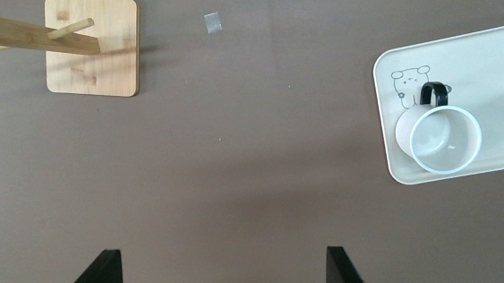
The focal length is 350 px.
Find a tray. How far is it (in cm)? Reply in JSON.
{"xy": [482, 67], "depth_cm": 53.9}
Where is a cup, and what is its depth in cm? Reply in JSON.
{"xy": [439, 134], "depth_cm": 55.8}
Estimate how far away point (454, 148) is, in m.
0.537
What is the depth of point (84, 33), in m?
0.586
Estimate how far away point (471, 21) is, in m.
0.533
